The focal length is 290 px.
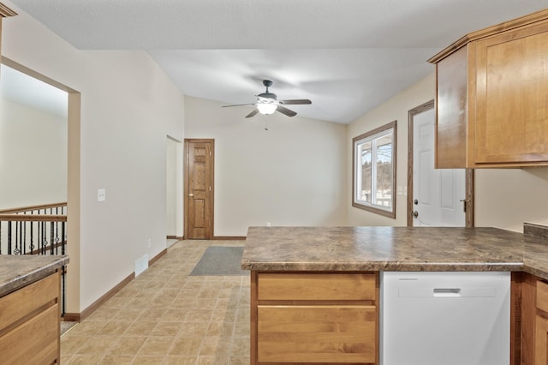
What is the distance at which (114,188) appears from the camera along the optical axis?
10.4 ft

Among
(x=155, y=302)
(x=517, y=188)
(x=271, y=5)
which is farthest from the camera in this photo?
(x=155, y=302)

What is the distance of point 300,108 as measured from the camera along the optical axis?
211 inches

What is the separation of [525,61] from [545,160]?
1.84 feet

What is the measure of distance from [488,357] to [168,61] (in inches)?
181

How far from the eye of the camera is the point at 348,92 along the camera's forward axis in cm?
410

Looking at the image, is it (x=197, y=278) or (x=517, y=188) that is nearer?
(x=517, y=188)

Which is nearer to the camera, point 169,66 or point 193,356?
point 193,356

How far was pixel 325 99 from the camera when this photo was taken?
4621mm

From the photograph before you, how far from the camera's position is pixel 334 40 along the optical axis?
2123 millimetres

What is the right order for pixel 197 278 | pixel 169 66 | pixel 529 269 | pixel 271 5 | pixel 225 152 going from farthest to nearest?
pixel 225 152 > pixel 169 66 > pixel 197 278 > pixel 271 5 > pixel 529 269

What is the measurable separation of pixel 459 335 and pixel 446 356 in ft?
0.37

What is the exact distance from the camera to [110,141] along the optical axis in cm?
307

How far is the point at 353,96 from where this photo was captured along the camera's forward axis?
425 cm

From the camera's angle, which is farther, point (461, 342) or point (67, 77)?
point (67, 77)

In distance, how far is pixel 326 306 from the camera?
133cm

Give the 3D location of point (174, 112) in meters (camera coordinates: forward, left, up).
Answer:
(5.29, 1.82, 1.28)

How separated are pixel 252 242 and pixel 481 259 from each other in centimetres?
115

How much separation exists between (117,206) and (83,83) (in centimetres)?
133

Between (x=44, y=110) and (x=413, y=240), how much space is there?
240 inches

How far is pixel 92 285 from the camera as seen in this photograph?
109 inches

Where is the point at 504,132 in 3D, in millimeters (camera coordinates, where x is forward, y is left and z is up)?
(1669, -1331, 289)

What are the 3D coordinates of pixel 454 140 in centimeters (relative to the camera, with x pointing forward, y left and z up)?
(188, -117, 27)
